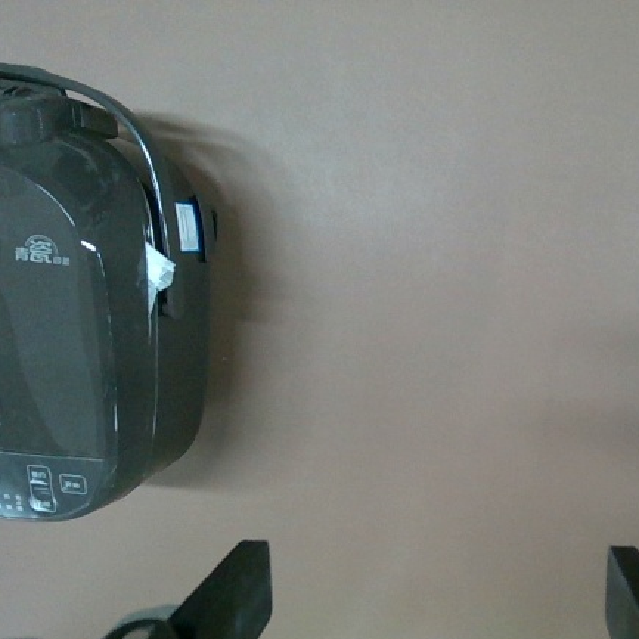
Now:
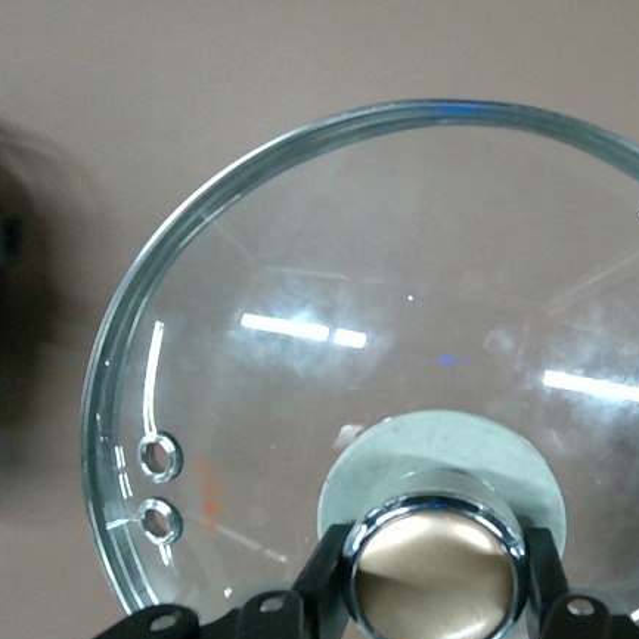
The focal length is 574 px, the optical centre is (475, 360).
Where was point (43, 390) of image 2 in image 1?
[246, 365]
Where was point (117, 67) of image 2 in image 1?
[293, 59]
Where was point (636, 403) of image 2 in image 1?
out of view
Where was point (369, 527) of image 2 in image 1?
out of view
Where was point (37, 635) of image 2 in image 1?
hidden
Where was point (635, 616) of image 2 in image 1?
out of view
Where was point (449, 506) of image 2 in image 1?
out of view
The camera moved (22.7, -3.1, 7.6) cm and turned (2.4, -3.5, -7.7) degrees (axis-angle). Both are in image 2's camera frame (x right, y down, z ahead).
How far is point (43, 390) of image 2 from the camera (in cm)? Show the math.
In image 1: (246, 365)
Lens distortion: small
With the camera's turn undone = (246, 365) rotated by (-2.4, 3.5, 7.7) degrees = (285, 361)
Disparity in x = 285 - 43 = 242 px
Pixels from centre = 285 - 475 = -190 px
Depth = (focal length * move right - pixels from centre * move ahead) / disparity = (574 * 22.7 - (-190) * 7.6) / 242 = (13029.8 - (-1444)) / 242 = 14473.8 / 242 = 59.8 cm
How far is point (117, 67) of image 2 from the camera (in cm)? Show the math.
In image 1: (293, 59)
Lens distortion: small
With the camera's turn undone = (293, 59) rotated by (-2.4, 3.5, 7.7) degrees = (373, 75)
Disparity in x = 373 - 117 = 256 px
Pixels from centre = 373 - 475 = -102 px
Depth = (focal length * move right - pixels from centre * move ahead) / disparity = (574 * 22.7 - (-102) * 7.6) / 256 = (13029.8 - (-775.2)) / 256 = 13805 / 256 = 53.9 cm
